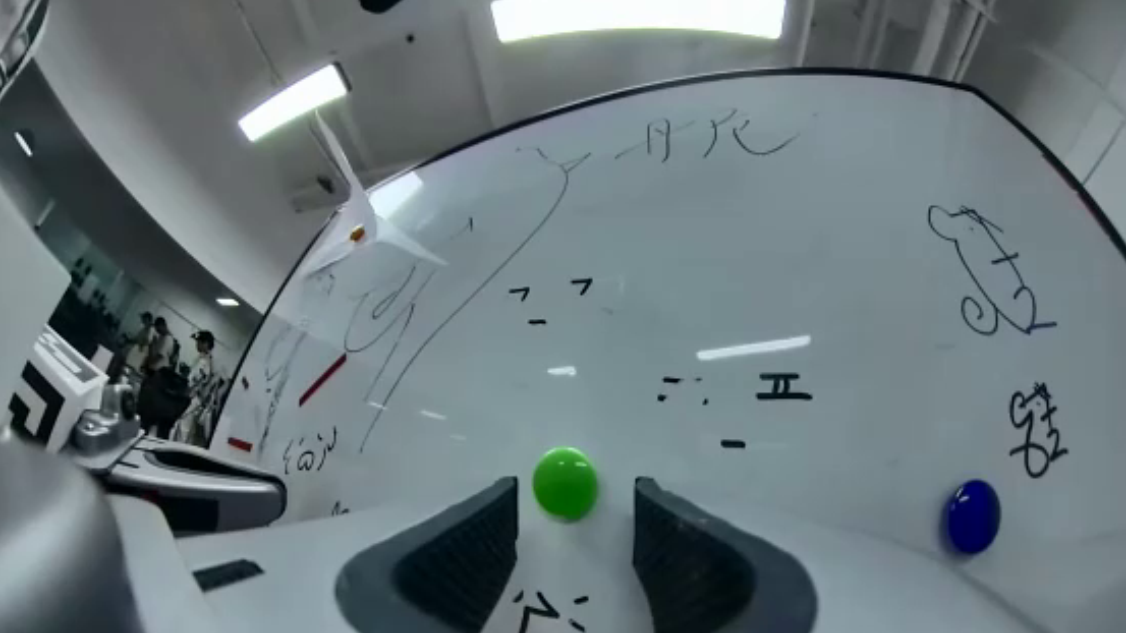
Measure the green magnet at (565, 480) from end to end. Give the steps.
True span ≈ 3.2 cm
Opposite edges: (565, 446), (565, 520)
Span in the image = 520 - 446 = 74 px
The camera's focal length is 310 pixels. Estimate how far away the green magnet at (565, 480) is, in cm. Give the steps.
Depth = focal length * true span / span in the image = 310 * 3.2 / 74 = 13.4 cm
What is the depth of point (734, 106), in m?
0.257
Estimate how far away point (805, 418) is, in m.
0.110
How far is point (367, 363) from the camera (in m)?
0.230
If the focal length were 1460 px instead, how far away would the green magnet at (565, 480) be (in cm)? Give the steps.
Depth = focal length * true span / span in the image = 1460 * 3.2 / 74 = 63.1 cm
